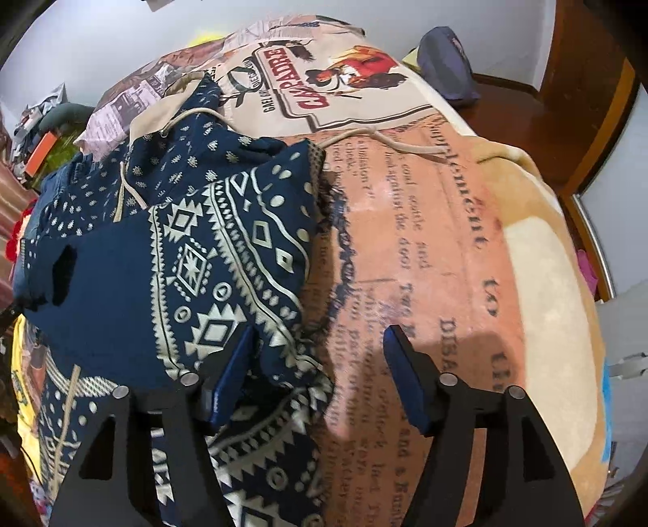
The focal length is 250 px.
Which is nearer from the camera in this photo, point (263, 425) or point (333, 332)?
point (263, 425)

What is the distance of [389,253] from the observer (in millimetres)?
156

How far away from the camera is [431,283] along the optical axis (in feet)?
0.452

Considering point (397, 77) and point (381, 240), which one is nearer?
point (381, 240)

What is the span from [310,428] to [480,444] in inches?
3.80

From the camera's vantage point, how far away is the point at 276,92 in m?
0.267

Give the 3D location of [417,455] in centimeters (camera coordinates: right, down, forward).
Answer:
(5.4, 10.0, 9.7)

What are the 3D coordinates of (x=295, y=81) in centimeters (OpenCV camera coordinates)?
(-3.4, -30.6, 32.5)

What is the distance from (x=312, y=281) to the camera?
0.543ft

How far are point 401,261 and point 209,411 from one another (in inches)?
5.22

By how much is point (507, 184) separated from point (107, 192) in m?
0.443

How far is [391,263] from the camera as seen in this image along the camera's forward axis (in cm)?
15.3

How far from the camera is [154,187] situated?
20.1cm

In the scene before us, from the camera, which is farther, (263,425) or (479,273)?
(479,273)

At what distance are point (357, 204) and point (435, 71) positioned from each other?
4.167 ft

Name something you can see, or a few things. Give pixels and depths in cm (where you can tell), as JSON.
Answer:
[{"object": "grey backpack", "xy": [446, 65]}, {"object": "printed bedspread", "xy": [425, 243], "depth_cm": 14.8}]

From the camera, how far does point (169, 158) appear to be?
21.2 cm

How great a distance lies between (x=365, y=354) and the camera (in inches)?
5.29
